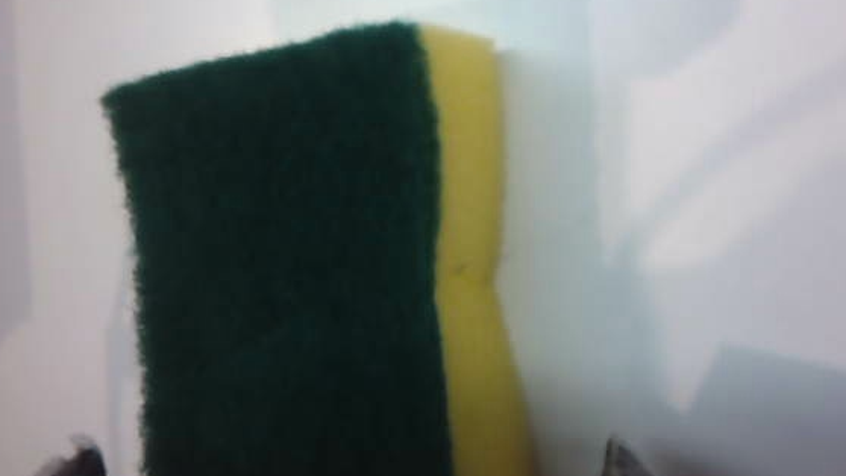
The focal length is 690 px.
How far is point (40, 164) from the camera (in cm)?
20.8
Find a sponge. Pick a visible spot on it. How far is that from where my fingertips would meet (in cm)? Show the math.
Where the fingertips would meet: at (356, 449), depth ≈ 9.6 cm
Sponge: at (332, 402), depth ≈ 11.5 cm
Forward = object depth - fingertip depth = 11.5 - 9.6 = 1.9 cm
Right of the fingertips ≈ -0.6 cm
Down from the fingertips ≈ 0.0 cm
Total distance = √(forward² + right² + down²) = √(1.9² + (-0.6)² + 0.0²) = 2.0 cm
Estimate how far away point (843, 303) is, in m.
0.101
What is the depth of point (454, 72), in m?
0.112
